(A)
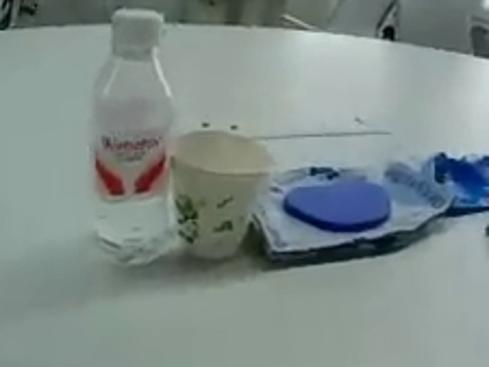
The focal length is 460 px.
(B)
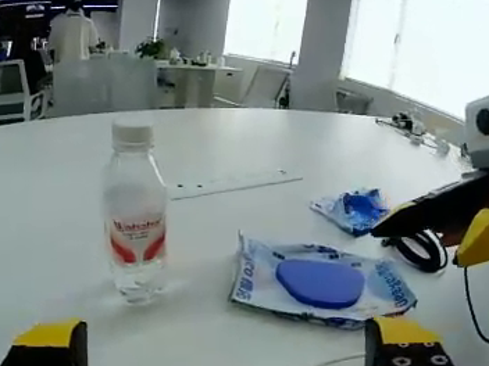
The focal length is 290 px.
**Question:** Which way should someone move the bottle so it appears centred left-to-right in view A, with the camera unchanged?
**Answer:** right

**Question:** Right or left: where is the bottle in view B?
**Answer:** left

